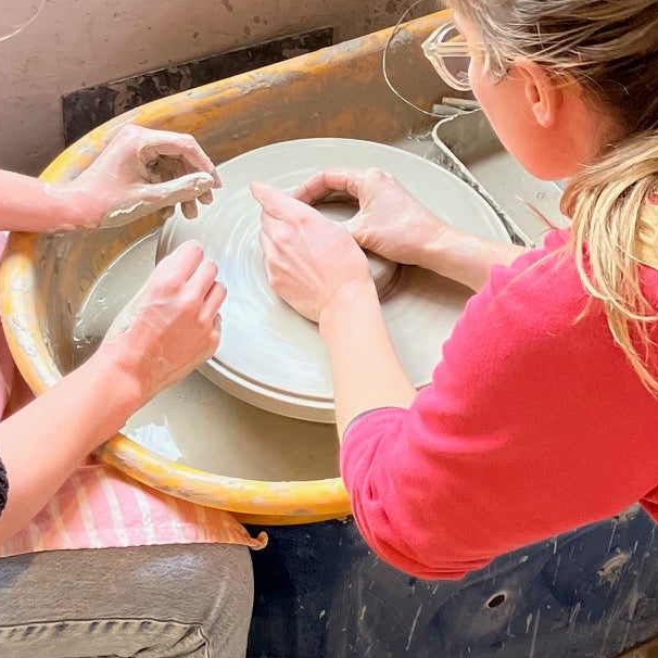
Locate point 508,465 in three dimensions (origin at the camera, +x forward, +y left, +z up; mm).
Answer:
(1021, -126, -95)

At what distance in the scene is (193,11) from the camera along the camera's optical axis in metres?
1.97

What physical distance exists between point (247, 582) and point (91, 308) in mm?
461

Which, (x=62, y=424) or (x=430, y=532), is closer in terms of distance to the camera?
(x=430, y=532)

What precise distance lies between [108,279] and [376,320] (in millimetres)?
471

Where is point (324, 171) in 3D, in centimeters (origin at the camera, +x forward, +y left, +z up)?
(164, 1, 18)

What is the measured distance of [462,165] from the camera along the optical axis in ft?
5.93

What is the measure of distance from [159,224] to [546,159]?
2.54 ft

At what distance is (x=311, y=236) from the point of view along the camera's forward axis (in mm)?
1509

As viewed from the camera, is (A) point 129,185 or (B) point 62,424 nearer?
(B) point 62,424

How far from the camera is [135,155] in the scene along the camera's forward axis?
5.37 ft

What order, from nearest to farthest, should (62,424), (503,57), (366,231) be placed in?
1. (503,57)
2. (62,424)
3. (366,231)

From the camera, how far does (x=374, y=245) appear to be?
61.7 inches

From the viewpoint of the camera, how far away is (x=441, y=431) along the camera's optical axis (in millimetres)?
1046

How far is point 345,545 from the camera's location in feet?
4.67

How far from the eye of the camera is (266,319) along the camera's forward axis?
154 cm

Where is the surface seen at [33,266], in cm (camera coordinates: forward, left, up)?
(157, 33, 7)

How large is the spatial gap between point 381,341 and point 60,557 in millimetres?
354

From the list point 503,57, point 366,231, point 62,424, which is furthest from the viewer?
point 366,231

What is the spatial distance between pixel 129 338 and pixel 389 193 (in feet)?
1.26

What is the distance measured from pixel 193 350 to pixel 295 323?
18 cm

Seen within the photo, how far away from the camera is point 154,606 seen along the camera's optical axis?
1.32 meters

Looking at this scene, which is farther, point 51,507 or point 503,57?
point 51,507
